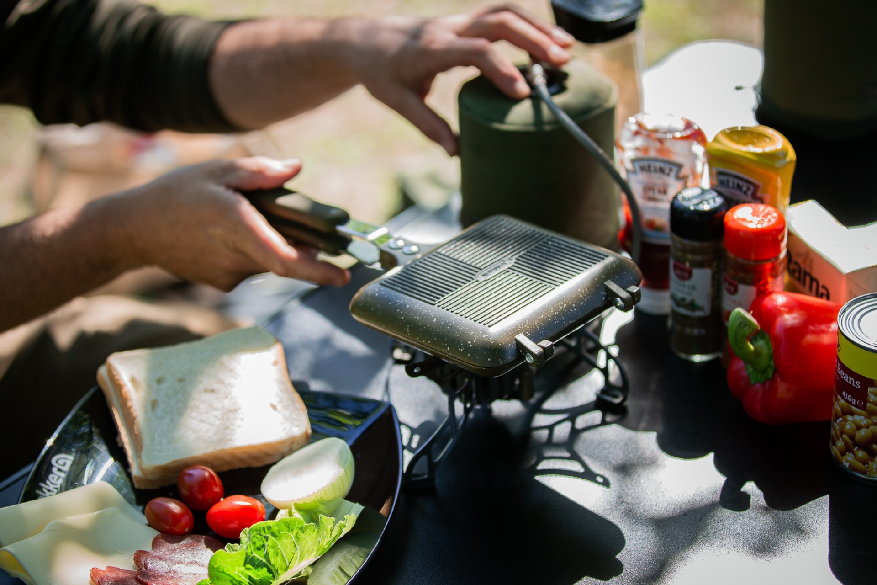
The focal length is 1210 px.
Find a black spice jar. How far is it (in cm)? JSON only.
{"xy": [696, 273], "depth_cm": 82.5}
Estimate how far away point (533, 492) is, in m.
0.78
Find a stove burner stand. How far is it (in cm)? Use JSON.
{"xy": [500, 390], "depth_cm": 80.1}
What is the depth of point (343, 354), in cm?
91.9
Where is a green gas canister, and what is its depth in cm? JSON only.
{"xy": [540, 155], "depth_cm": 87.3}
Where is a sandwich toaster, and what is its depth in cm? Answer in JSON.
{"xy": [468, 283], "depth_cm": 77.0}
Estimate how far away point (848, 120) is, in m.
1.02
